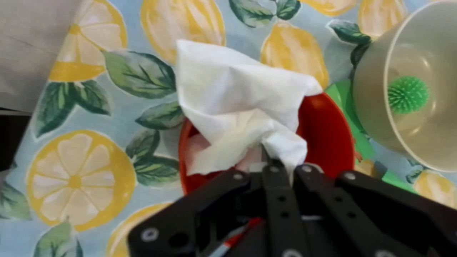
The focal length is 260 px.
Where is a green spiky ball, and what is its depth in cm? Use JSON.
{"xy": [407, 89], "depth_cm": 25.0}
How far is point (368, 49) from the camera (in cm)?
25.2
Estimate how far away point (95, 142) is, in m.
0.21
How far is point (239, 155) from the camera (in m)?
0.15
